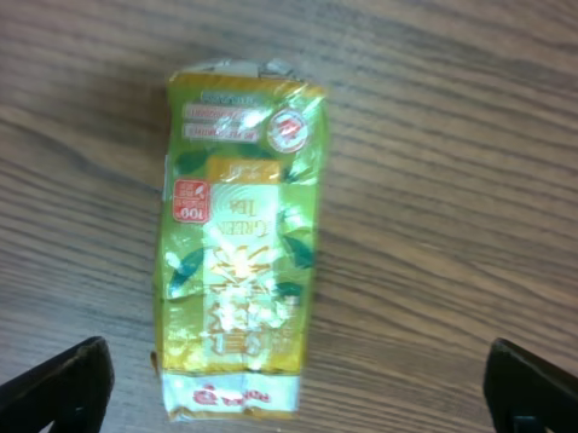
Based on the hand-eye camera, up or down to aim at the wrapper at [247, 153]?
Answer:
up
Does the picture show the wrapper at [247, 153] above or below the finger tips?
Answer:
above
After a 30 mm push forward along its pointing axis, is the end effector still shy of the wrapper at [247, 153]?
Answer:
yep
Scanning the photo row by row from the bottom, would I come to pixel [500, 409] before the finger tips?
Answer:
yep
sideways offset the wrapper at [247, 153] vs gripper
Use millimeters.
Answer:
left by 16
